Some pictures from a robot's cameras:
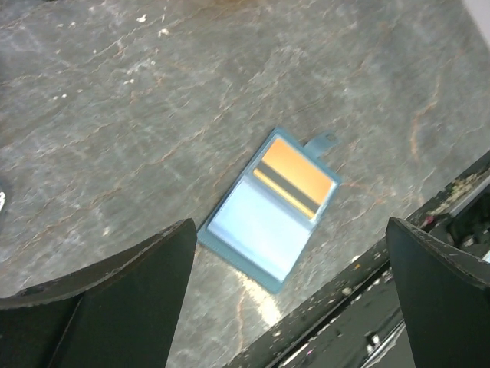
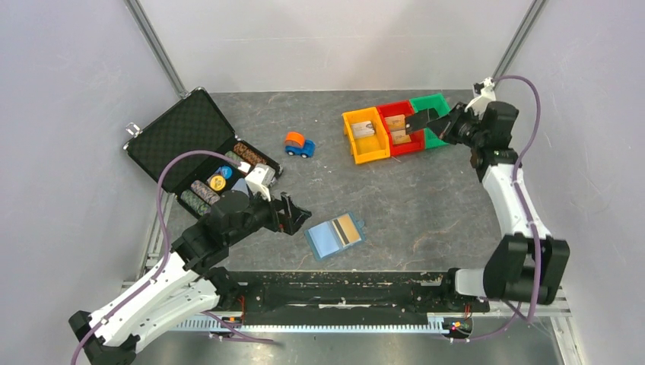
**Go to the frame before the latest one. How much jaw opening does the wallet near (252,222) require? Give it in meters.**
0.102

